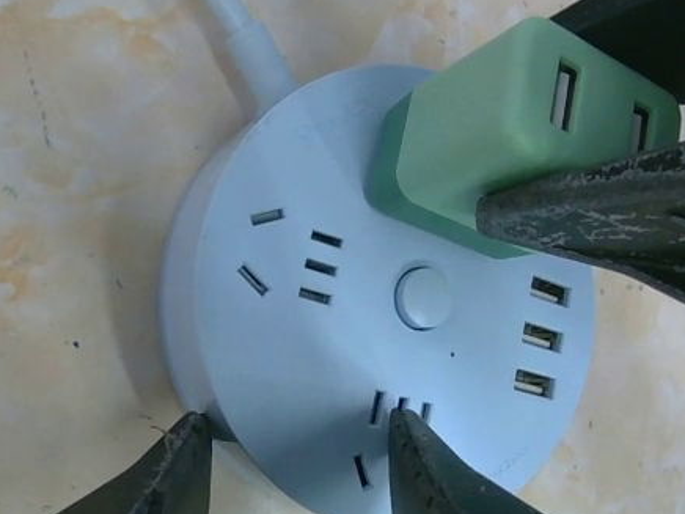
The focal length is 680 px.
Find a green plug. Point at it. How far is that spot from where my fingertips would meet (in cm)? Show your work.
Where the fingertips would meet: pixel (296, 421), depth: about 14.9 cm
Green plug: pixel (538, 109), depth: about 11.0 cm
Forward = object depth - fingertip depth = 11.0 - 14.9 = -3.9 cm
Right of the fingertips: about 3.9 cm
Down from the fingertips: about -5.6 cm
Distance = sqrt(forward^2 + right^2 + down^2) = sqrt((-3.9)^2 + 3.9^2 + (-5.6)^2) = 7.9 cm
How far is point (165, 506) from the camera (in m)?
0.089
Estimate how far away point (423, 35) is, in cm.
19.2
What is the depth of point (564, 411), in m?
0.168
